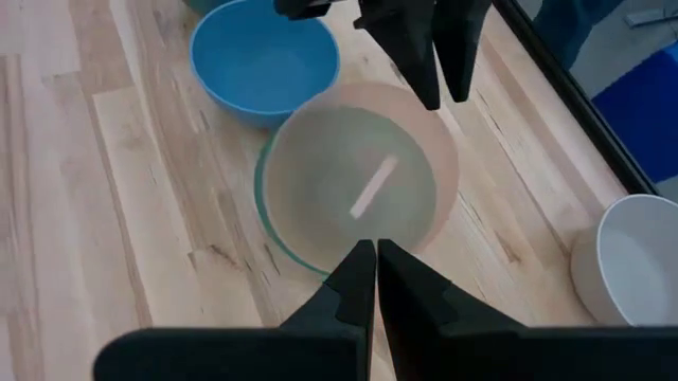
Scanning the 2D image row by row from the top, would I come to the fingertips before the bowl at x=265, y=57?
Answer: No
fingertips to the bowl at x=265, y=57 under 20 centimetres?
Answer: No
